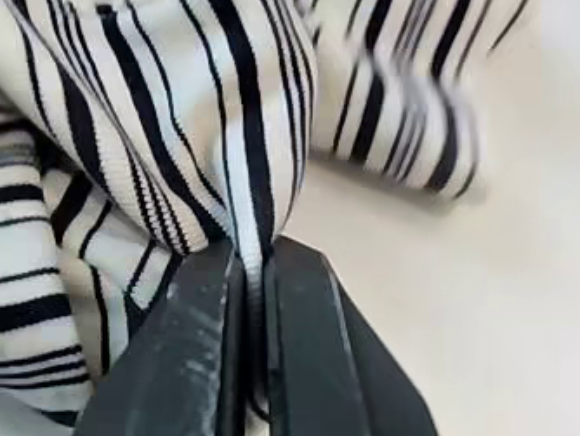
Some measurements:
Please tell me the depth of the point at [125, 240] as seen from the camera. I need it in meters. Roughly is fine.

0.10

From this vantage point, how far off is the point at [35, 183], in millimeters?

96

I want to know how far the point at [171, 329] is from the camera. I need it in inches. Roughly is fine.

3

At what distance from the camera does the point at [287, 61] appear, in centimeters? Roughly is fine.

11

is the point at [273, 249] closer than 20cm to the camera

Yep

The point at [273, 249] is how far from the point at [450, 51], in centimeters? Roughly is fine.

10

